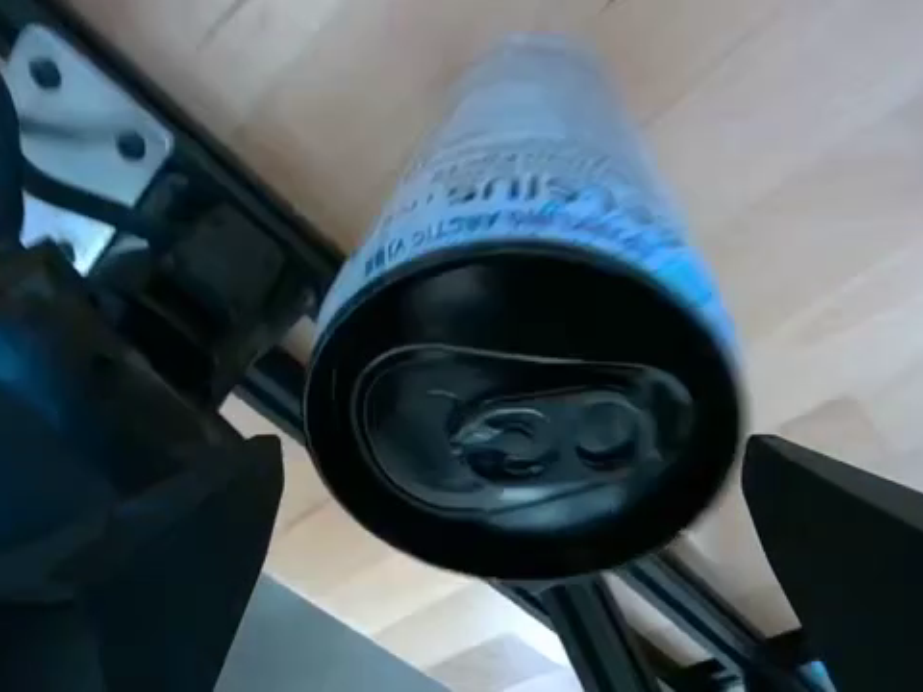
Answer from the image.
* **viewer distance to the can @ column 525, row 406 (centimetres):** 8.0
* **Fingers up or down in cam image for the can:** up
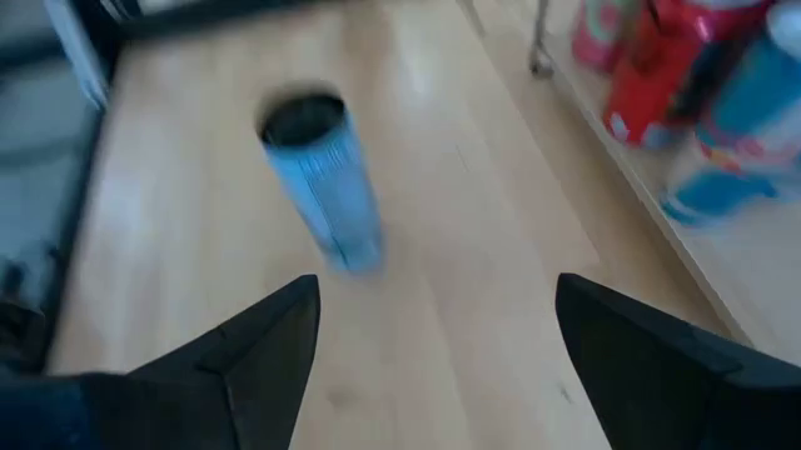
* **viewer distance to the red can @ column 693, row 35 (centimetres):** 23.9
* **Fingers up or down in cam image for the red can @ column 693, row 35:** up
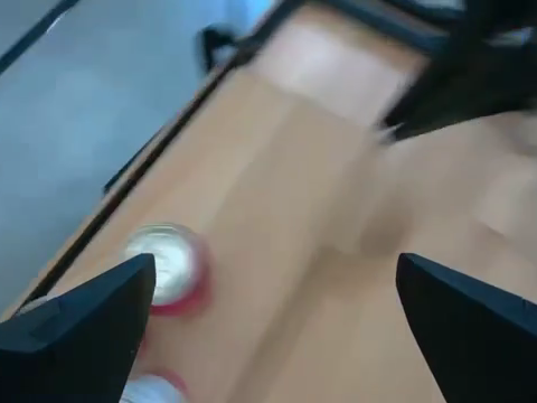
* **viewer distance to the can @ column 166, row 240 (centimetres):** 24.8
